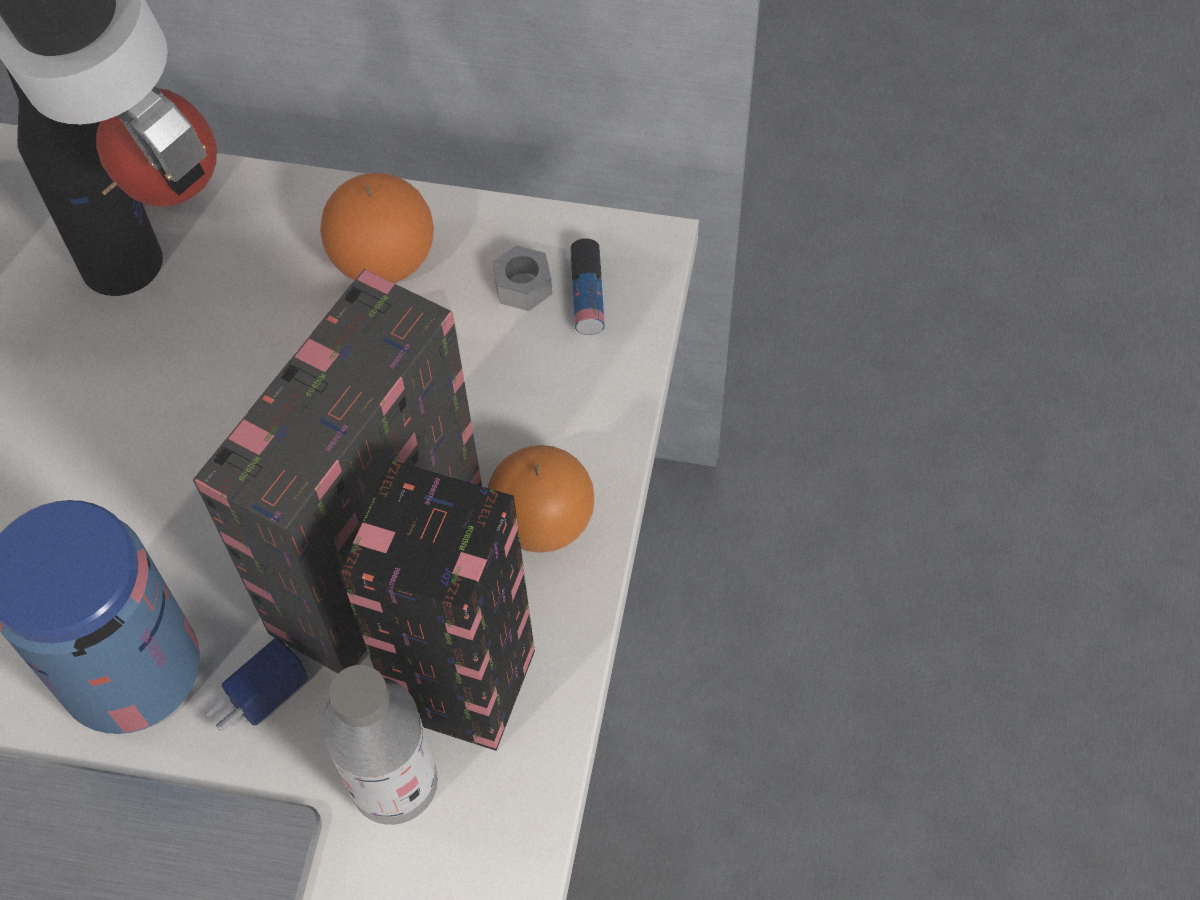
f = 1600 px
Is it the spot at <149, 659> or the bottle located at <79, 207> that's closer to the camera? The spot at <149, 659> is nearer.
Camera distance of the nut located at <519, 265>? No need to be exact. About 45 inches.
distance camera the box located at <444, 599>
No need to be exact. It's about 31 inches away.
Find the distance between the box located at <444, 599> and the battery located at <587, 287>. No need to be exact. approx 15 inches
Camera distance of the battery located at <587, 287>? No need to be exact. Looks like 44 inches.
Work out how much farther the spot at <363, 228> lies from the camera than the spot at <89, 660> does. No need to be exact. 8 inches farther.
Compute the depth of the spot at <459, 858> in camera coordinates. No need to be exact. 37 inches.
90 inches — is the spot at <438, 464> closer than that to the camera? Yes
